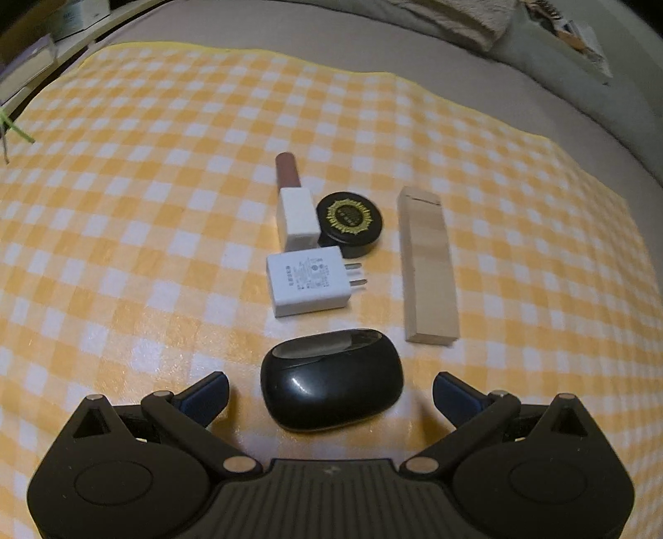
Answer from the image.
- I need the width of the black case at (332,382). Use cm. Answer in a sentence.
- In reality, the black case at (332,382) is 5.4 cm wide.
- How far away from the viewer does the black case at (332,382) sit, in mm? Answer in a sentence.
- The depth of the black case at (332,382) is 157 mm.
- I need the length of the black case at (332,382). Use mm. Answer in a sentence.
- In real life, the black case at (332,382) is about 78 mm long.
